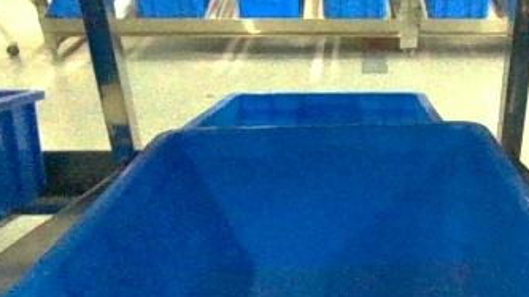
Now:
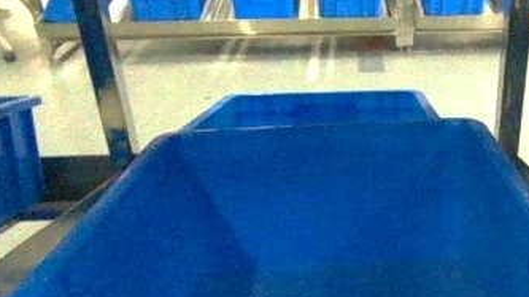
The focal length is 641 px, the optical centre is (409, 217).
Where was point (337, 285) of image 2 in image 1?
[337, 285]
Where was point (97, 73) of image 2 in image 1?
[101, 69]
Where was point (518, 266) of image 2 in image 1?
[519, 270]
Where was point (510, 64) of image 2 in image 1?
[514, 68]
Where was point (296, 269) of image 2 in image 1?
[296, 269]
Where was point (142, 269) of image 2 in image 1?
[142, 265]
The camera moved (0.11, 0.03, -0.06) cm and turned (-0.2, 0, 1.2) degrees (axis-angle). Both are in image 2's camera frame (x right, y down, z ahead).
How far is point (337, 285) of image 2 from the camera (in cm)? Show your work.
Same point in image 1: (337, 285)
Lens distortion: small
Corrected for the turn = (337, 285) rotated by (0.2, 0, -1.2) degrees = (338, 284)
Parallax in x = 338 − 337 = 1 px, too small to triangulate
Depth by eye ≈ 68.1 cm
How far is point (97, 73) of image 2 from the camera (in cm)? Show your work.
Same point in image 1: (101, 69)
Lens distortion: small
Corrected for the turn = (101, 69) rotated by (0.2, 0, -1.2) degrees = (98, 73)
Parallax in x = 98 − 97 = 1 px, too small to triangulate
Depth by eye ≈ 100.9 cm
